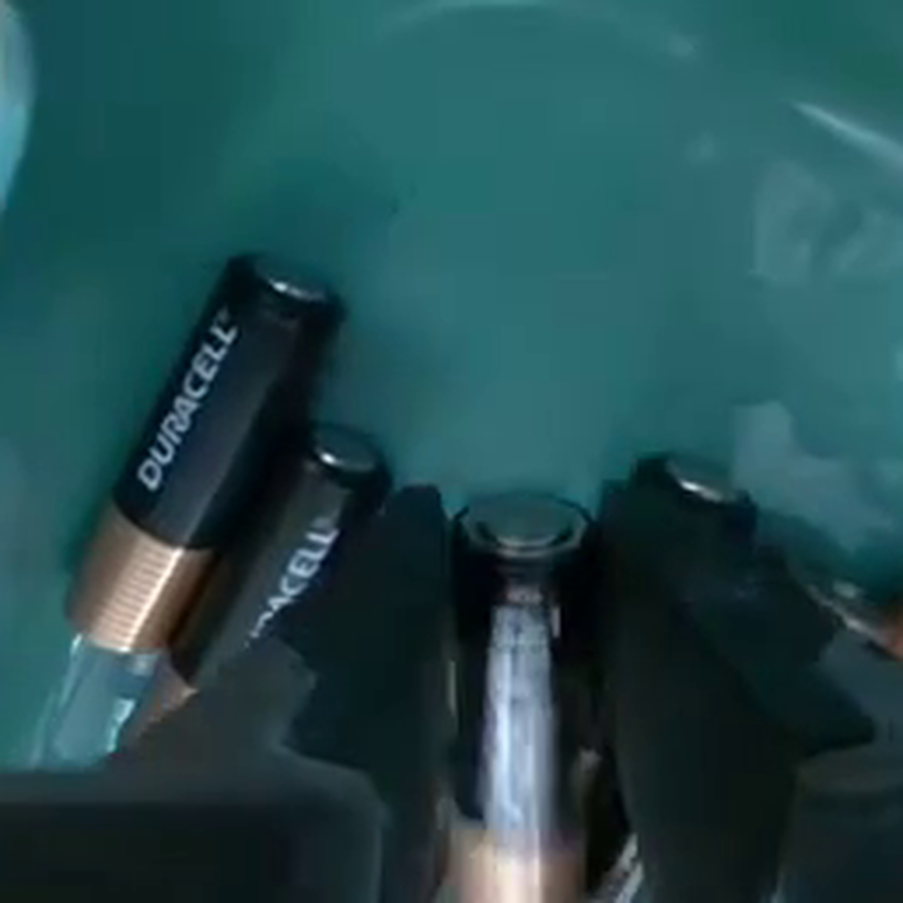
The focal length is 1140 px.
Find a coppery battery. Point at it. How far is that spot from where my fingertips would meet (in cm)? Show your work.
Where the fingertips would meet: pixel (508, 544), depth ≈ 10.9 cm
Coppery battery: pixel (232, 397), depth ≈ 12.4 cm
Forward = object depth - fingertip depth = 12.4 - 10.9 = 1.5 cm
Right of the fingertips ≈ -2.9 cm
Down from the fingertips ≈ -1.3 cm
Total distance = √(forward² + right² + down²) = √(1.5² + (-2.9)² + (-1.3)²) = 3.5 cm
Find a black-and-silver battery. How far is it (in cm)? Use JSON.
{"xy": [519, 530], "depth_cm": 9.8}
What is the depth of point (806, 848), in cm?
6.4
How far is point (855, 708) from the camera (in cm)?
6.4
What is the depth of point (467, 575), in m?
0.098
